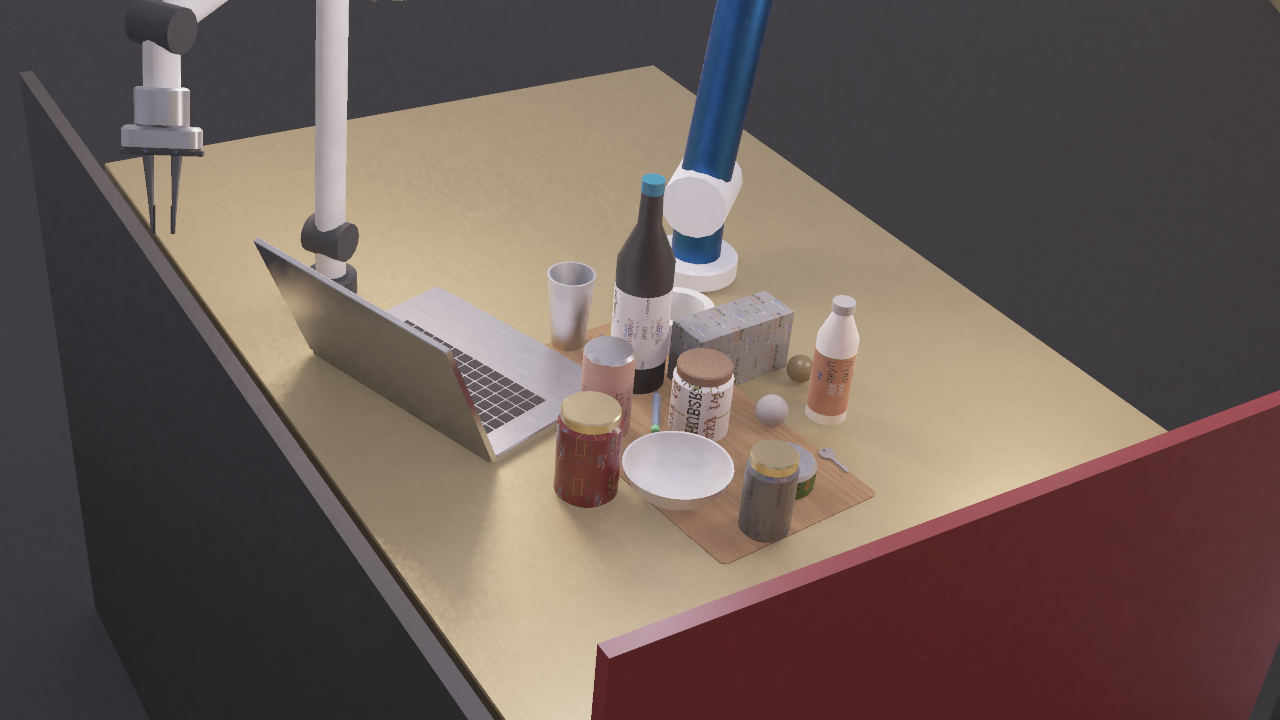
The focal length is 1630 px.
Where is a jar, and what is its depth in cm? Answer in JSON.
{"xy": [588, 449], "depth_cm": 190.9}
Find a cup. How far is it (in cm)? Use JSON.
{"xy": [569, 303], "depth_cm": 219.3}
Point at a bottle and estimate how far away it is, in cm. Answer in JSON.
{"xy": [833, 364], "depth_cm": 209.5}
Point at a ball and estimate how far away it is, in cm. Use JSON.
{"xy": [799, 368], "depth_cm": 220.1}
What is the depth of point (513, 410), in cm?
209.6
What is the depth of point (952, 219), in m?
4.626
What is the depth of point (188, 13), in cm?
186.9
